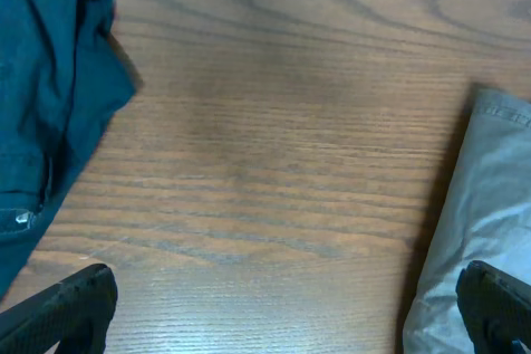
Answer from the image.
Q: How far should the hand move laterally to line up with the navy garment seen at column 31, row 87?
(a) 7 inches to the right
(b) 7 inches to the left
A: b
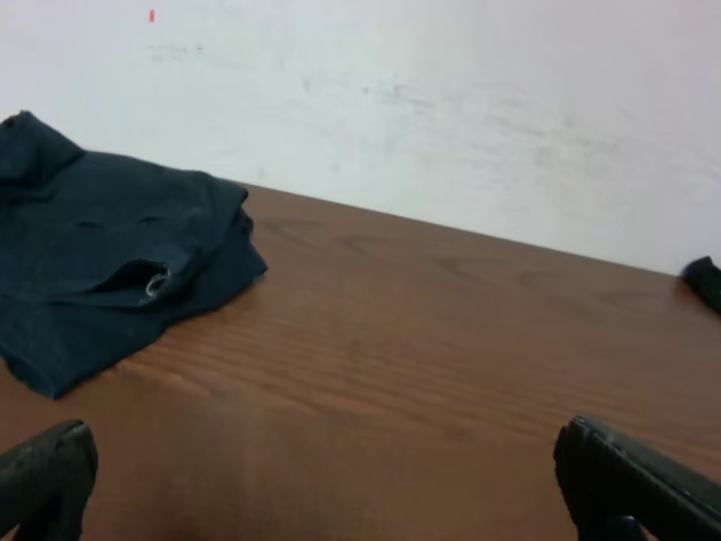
Q: How far should the hand move laterally to line up with the navy garment seen at column 56, row 248?
(a) 8 inches to the right
(b) 8 inches to the left
A: b
